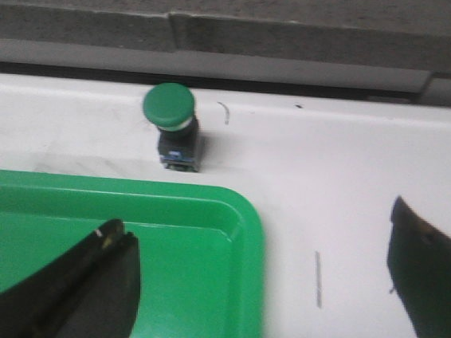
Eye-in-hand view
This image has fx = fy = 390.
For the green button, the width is 1.4 in.
